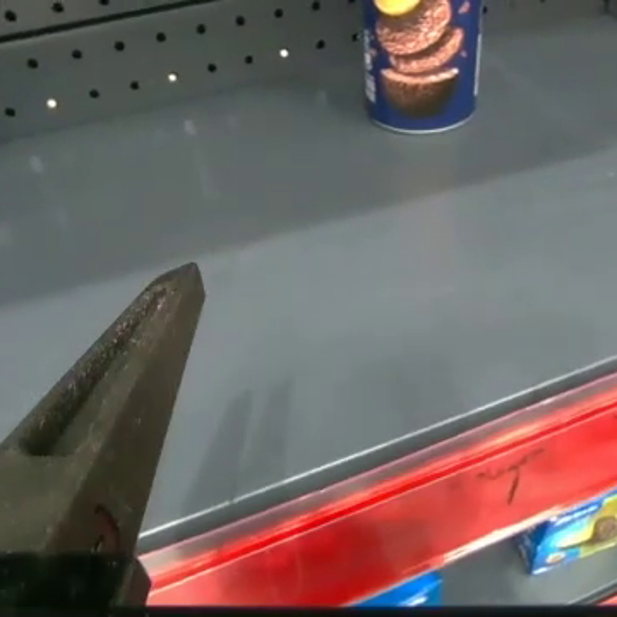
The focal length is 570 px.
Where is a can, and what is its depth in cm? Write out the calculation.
Location: (422, 33)
Endpoints: (365, 66), (477, 66)
Span in the image = 477 − 365 = 112 px
Real span ≈ 5.9 cm
Distance from the camera = focal length × real span ÷ span in the image = 570 × 5.9 ÷ 112 = 30.0 cm
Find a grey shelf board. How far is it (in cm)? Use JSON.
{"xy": [422, 263], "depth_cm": 24.9}
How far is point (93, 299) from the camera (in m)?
0.244
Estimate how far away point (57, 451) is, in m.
0.081
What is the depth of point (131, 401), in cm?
9.0
